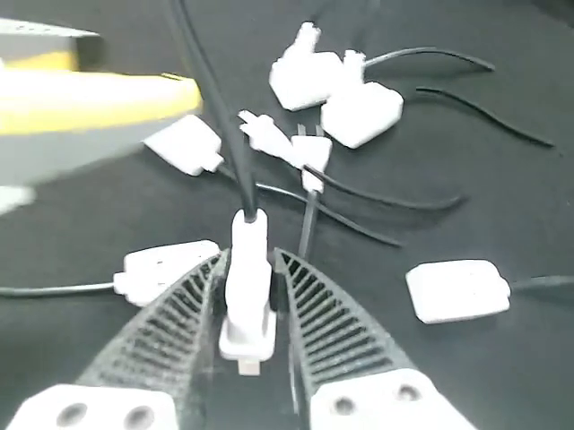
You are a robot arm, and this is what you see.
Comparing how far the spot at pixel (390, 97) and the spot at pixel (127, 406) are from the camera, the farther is the spot at pixel (390, 97).
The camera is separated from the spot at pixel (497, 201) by 11.1 inches.
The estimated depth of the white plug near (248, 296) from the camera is 4.6 inches.
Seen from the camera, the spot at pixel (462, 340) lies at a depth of 9.4 inches.
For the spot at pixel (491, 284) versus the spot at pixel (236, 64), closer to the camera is the spot at pixel (491, 284).
